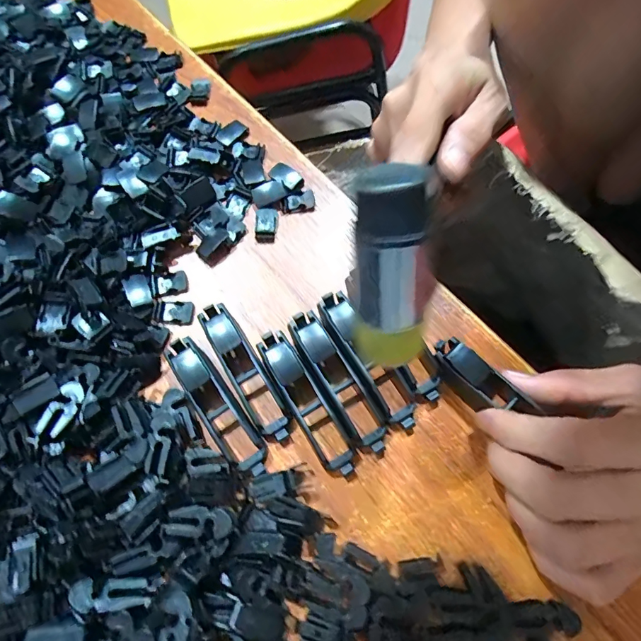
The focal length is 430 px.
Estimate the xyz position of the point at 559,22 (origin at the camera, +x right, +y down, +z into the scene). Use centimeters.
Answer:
(12.0, -14.9, 21.4)

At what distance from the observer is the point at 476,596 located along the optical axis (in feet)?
0.570

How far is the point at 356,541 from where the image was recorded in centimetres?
18.8

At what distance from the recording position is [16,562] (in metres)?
0.172

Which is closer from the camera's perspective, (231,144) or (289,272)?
(289,272)

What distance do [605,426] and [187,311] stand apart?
196 mm

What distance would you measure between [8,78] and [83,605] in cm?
29.1

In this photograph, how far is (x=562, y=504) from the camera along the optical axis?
0.154 metres

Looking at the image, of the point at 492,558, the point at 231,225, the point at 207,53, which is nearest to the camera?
the point at 492,558

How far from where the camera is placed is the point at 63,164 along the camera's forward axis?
0.832 ft

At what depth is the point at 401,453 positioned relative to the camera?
0.202m

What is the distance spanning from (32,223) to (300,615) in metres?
0.242

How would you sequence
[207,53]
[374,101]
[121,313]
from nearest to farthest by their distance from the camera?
[121,313] → [207,53] → [374,101]

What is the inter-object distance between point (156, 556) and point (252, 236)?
16.5cm

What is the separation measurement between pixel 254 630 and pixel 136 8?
404mm

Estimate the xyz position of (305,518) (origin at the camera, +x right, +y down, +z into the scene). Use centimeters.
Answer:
(-0.6, 8.5, 18.1)

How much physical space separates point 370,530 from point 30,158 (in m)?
0.276

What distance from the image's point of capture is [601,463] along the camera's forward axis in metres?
0.152

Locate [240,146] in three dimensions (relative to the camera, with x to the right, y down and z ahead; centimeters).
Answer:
(-4.9, -10.8, 26.8)

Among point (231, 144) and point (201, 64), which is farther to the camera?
point (201, 64)

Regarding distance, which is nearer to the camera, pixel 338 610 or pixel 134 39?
pixel 338 610

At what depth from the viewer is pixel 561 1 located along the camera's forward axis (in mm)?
202

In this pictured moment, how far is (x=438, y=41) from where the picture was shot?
267 mm
